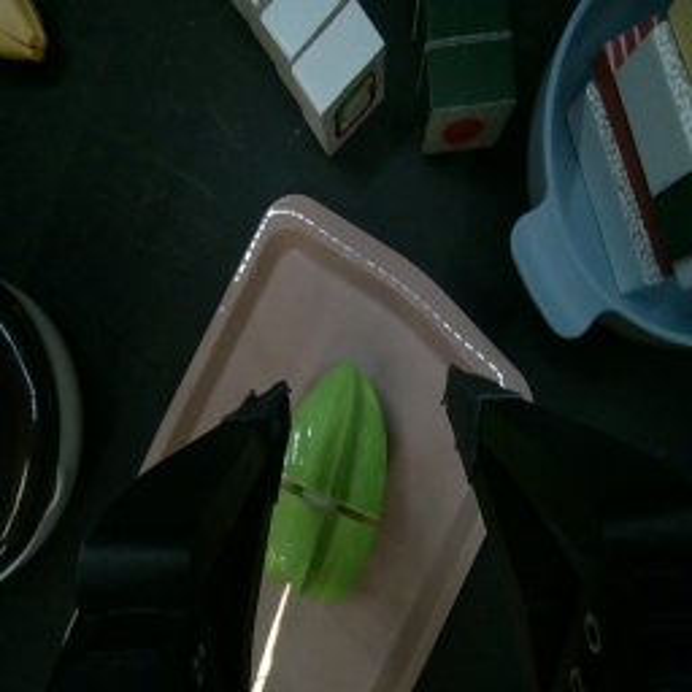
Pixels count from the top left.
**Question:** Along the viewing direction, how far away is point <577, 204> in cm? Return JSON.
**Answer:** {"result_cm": 18.6}

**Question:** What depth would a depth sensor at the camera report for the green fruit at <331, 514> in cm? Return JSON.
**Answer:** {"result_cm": 16.3}

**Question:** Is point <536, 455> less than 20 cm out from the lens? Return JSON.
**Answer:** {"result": true}

